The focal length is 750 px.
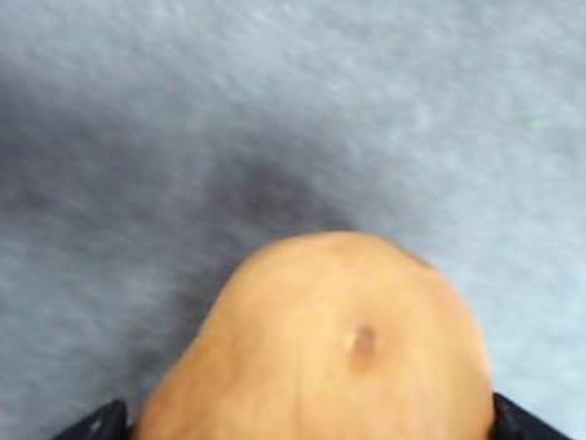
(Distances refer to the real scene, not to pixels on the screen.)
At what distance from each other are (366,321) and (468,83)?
7.1cm

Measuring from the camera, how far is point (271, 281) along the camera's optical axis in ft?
0.364

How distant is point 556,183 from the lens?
6.35 inches

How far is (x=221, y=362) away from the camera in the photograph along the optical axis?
10.6 centimetres

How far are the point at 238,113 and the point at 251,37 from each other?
0.048 ft

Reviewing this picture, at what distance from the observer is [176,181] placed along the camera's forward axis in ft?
0.493

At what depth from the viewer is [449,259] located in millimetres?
160

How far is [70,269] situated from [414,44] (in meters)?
0.082

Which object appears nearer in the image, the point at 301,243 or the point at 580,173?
the point at 301,243

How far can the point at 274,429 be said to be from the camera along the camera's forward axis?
9.8 centimetres

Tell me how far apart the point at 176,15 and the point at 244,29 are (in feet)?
0.043

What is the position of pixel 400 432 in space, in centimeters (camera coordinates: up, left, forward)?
(-2.8, -1.4, 9.8)

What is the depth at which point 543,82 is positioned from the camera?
0.158 m

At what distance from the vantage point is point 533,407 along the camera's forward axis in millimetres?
169

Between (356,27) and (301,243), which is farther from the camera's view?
(356,27)

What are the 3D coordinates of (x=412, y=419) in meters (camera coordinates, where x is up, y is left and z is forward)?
(-0.027, -0.016, 0.099)

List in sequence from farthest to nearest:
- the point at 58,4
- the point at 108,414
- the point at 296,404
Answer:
the point at 58,4, the point at 108,414, the point at 296,404

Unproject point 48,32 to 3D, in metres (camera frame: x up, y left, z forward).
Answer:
(0.035, 0.045, 0.144)

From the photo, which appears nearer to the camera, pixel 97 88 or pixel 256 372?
pixel 256 372

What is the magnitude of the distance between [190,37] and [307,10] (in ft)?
0.077

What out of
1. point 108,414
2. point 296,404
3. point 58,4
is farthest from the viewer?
point 58,4

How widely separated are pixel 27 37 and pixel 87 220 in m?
0.035

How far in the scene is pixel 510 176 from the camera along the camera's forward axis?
0.524ft
